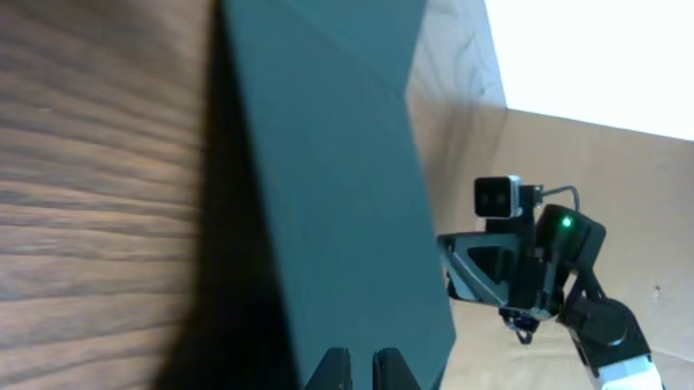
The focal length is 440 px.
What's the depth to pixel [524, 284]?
around 39 cm
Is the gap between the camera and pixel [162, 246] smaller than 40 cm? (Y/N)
Y
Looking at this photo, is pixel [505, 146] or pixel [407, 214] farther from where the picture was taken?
pixel [505, 146]
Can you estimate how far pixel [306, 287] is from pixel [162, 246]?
around 5 cm
